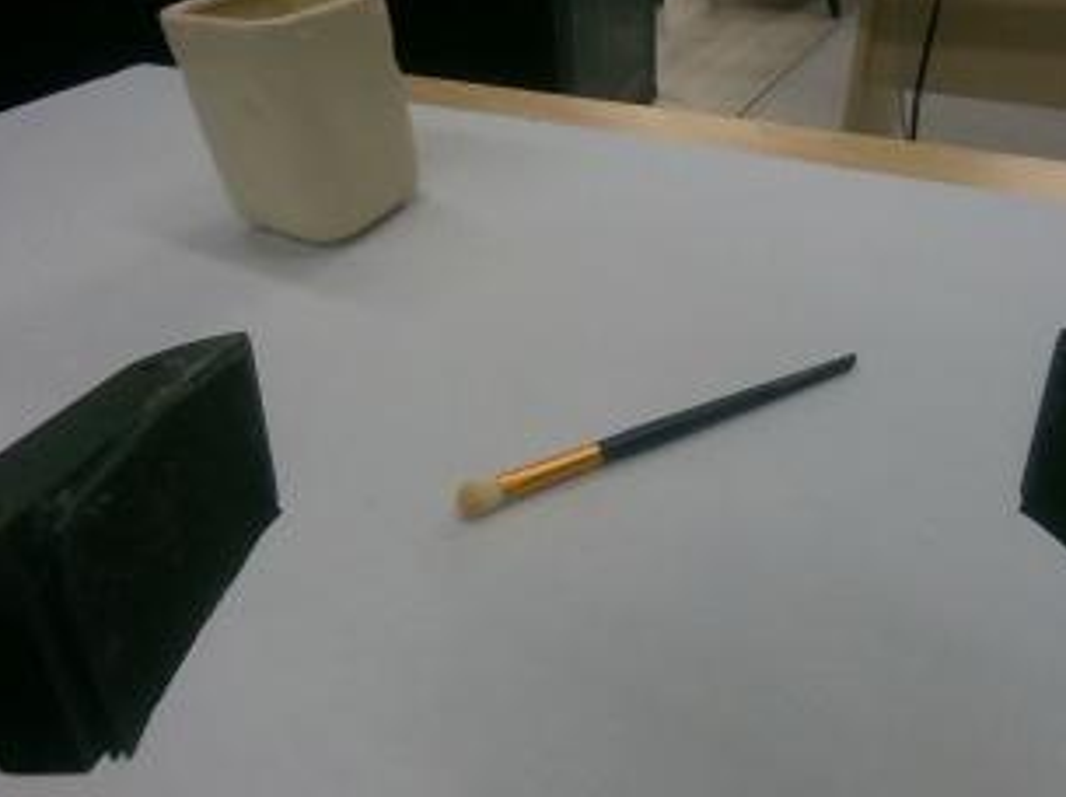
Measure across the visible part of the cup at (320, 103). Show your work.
Actual size ~ 9.8 cm
Endpoints: (204, 137), (402, 80)
Size in pixels = sqrt((402 - 204)**2 + (137 - 80)**2) = 206 px
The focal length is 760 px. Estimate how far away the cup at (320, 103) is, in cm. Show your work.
Distance from the camera = focal length * actual size / size in pixels = 760 * 9.8 / 206 = 36.2 cm
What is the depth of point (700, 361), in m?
0.30
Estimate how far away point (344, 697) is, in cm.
19.7
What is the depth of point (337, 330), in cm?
32.8
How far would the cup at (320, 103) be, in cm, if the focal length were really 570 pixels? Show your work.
Distance from the camera = focal length * actual size / size in pixels = 570 * 9.8 / 206 = 27.1 cm
